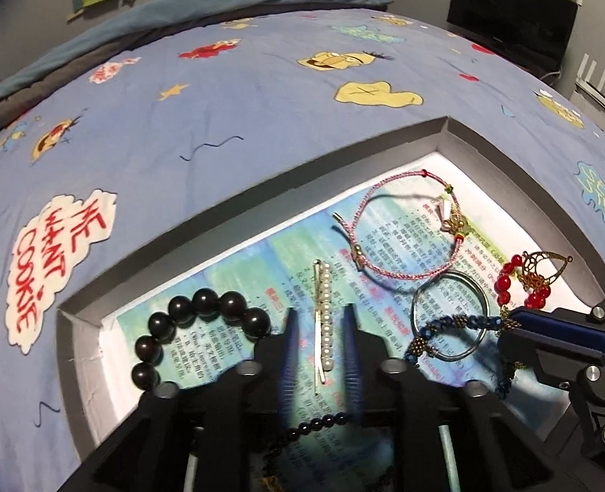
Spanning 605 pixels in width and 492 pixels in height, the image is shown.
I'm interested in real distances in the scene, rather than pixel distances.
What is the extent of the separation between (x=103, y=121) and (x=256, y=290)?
0.35 metres

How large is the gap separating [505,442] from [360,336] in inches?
2.57

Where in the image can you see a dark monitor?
(512, 17)

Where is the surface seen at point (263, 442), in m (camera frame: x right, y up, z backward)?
(-0.019, -0.086, -0.097)

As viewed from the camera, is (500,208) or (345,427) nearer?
(345,427)

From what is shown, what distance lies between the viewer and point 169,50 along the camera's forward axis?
18.27 inches

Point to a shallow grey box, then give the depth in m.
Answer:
[277,185], 0.143 m

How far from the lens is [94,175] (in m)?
0.21

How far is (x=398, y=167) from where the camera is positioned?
17.9 centimetres

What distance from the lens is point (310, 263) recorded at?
0.482 ft

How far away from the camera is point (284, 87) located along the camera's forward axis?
0.28m

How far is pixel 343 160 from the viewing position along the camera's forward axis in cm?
15.4

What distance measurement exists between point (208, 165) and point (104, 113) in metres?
0.28

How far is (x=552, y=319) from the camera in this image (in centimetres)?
7.7

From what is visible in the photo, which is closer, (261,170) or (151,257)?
(151,257)

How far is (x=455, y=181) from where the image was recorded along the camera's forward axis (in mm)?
175

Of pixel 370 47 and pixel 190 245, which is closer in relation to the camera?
pixel 190 245

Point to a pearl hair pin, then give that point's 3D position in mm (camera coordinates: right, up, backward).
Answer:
[324,314], at (10, -34, -131)

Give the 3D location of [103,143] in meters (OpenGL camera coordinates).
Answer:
(-0.238, 0.120, -0.244)

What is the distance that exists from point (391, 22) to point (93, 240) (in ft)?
2.87

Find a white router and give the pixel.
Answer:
(601, 88)

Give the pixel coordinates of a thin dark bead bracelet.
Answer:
(318, 423)

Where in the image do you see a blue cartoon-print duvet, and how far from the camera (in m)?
[233, 101], 0.263 m
